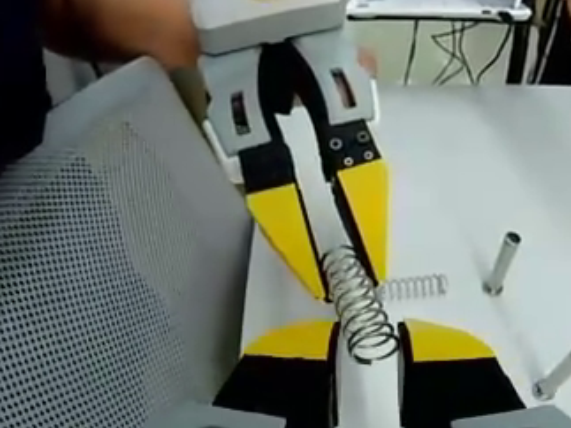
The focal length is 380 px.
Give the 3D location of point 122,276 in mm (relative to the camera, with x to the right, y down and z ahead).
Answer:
(-101, 40, 214)

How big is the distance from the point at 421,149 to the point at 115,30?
0.349m

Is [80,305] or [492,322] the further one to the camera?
[492,322]

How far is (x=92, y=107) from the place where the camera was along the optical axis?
21.6cm

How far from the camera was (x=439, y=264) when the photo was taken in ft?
0.933

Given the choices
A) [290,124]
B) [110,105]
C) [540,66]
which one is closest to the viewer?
[110,105]

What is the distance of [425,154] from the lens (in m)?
0.405

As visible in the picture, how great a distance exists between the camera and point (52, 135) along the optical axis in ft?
0.617

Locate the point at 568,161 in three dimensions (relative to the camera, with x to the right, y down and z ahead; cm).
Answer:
(34.2, -5.5, 36.1)

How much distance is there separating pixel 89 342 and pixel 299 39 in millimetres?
197

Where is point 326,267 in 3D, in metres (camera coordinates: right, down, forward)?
(0.015, 0.021, 0.141)

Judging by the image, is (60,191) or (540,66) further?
(540,66)

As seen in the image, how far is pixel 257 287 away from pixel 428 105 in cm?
37.9

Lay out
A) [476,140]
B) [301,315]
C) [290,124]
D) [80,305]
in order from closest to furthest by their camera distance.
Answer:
[80,305], [301,315], [476,140], [290,124]

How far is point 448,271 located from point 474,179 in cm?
13.6

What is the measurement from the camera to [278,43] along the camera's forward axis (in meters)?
0.177

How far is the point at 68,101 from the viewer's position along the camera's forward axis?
0.200 m

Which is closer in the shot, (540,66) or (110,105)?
(110,105)

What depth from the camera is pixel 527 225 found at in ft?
0.979

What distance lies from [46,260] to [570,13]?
1.453 metres

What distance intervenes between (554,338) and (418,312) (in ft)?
0.346

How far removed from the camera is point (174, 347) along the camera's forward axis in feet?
0.768

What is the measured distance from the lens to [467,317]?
0.795 ft
